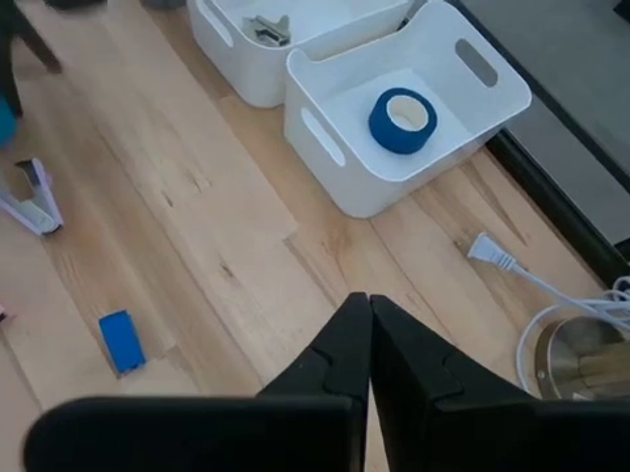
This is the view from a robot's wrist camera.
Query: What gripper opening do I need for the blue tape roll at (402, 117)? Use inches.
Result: Around 2.3 inches, I'd say.
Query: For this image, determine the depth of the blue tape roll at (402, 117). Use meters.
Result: Roughly 0.408 meters.
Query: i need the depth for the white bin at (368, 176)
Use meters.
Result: That's 0.313 meters.
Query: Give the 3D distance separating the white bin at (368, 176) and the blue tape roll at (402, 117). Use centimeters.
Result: Best guess: 12.5 centimeters.
